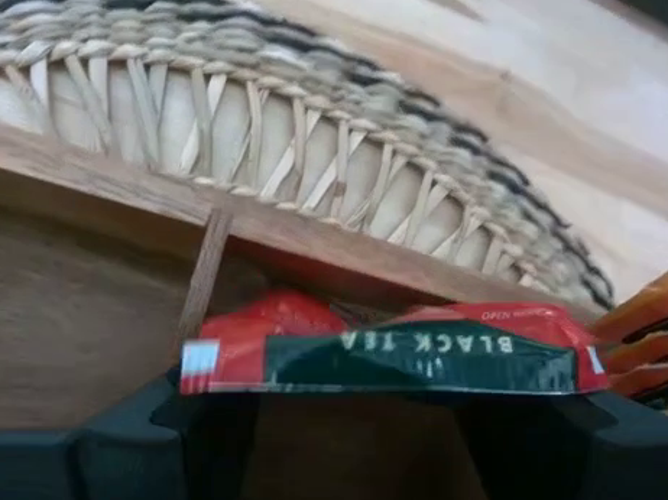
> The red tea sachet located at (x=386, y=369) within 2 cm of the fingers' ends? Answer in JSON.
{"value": false}
